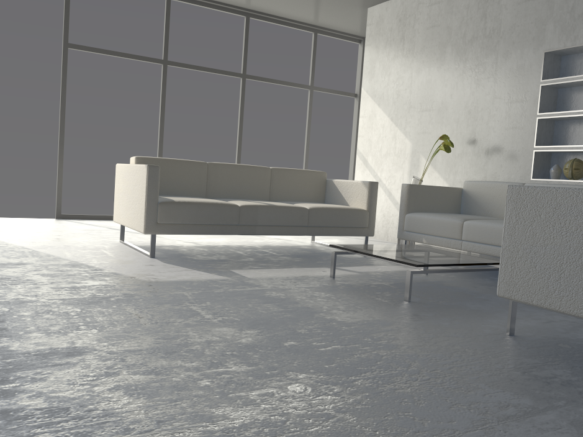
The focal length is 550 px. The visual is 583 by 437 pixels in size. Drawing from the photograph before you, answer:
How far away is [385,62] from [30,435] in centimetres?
535

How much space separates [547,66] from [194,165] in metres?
2.83

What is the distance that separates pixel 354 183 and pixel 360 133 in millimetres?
1739

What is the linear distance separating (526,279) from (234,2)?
202 inches

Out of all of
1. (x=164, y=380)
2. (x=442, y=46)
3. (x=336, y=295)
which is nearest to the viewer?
(x=164, y=380)

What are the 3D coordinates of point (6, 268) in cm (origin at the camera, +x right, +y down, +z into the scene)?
(-147, 26, 281)

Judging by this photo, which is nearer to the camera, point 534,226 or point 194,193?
point 534,226

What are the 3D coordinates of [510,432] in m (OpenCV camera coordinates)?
(0.51, 0.50, 1.29)

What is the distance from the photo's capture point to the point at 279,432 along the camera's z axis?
1.21m

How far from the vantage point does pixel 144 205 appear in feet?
11.3

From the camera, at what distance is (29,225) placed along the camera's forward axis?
4.81 metres

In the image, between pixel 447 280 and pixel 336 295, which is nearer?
pixel 336 295

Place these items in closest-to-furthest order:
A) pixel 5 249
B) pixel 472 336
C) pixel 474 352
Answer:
1. pixel 474 352
2. pixel 472 336
3. pixel 5 249

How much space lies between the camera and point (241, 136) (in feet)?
21.4

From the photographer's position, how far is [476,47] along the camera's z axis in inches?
189

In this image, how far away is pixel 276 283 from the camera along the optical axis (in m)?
2.93

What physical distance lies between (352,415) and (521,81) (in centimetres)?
385

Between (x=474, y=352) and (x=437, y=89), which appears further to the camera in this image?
(x=437, y=89)

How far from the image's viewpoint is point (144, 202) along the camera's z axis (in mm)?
3458

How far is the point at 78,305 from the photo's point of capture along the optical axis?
7.11ft

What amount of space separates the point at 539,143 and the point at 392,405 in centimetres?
352

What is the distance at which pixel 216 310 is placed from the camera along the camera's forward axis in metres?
2.25

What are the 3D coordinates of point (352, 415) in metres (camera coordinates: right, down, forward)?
(0.15, 0.47, 1.32)
